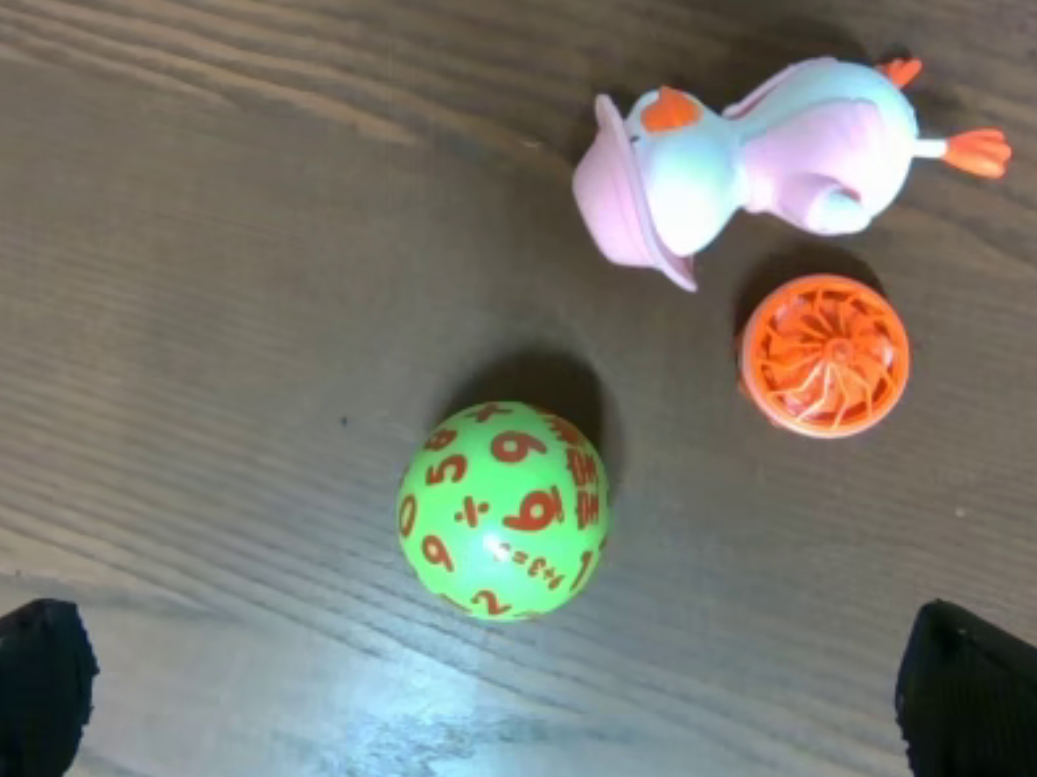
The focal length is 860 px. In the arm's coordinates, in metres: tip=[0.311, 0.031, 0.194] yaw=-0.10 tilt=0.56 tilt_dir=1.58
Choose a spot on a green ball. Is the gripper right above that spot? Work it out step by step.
Green ball: at (505, 505)
Spot straight below the gripper: (508, 519)
Error right in the image ~ 0.000 m
Error up in the image ~ 0.004 m
Image right, in the arm's axes = (cos(yaw), sin(yaw)) = (cos(-0.10), sin(-0.10)) = (0.995, -0.100)
Image up, in the arm's axes = (-sin(yaw), cos(yaw)) = (0.100, 0.995)
Move = error right * image right + error up * image up = 0.000 * (0.995, -0.100) + 0.004 * (0.100, 0.995) = (0.000, 0.004) m
Goal = tip + move = (0.311, 0.031) + (0.000, 0.004) = (0.311, 0.035) m
Distance to move = sqrt(0.000**2 + 0.004**2) = 0.004 m
Lined up (within 0.02 m)? 0.004 < 0.02, so yes
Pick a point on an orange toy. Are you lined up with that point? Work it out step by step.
Orange toy: at (825, 345)
Spot straight below the gripper: (508, 519)
Error right in the image ~ 0.099 m
Error up in the image ~ 0.052 m
Image right, in the arm's axes = (cos(yaw), sin(yaw)) = (cos(-0.10), sin(-0.10)) = (0.995, -0.100)
Image up, in the arm's axes = (-sin(yaw), cos(yaw)) = (0.100, 0.995)
Move = error right * image right + error up * image up = 0.099 * (0.995, -0.100) + 0.052 * (0.100, 0.995) = (0.104, 0.042) m
Goal = tip + move = (0.311, 0.031) + (0.104, 0.042) = (0.415, 0.073) m
Distance to move = sqrt(0.104**2 + 0.042**2) = 0.112 m
Lined up (within 0.02 m)? 0.112 >= 0.02, so no
